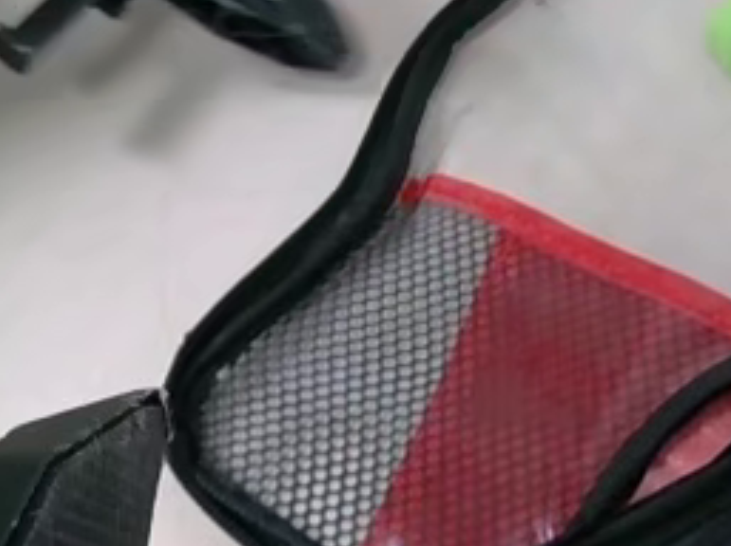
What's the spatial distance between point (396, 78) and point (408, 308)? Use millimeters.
~86 mm
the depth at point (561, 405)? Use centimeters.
~27.6 cm
